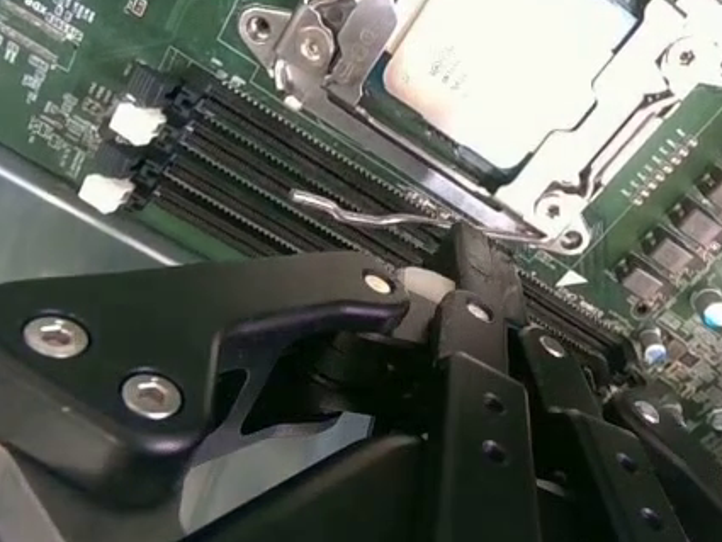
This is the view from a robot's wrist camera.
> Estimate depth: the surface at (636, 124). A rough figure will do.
16 cm
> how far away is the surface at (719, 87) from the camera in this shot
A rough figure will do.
16 cm
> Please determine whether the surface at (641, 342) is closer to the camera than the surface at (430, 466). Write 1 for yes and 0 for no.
0
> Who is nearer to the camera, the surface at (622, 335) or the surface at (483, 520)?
the surface at (483, 520)
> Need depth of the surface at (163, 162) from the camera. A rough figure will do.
17 cm
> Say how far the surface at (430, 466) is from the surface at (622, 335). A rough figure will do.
13 cm
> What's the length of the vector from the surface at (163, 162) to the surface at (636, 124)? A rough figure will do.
11 cm
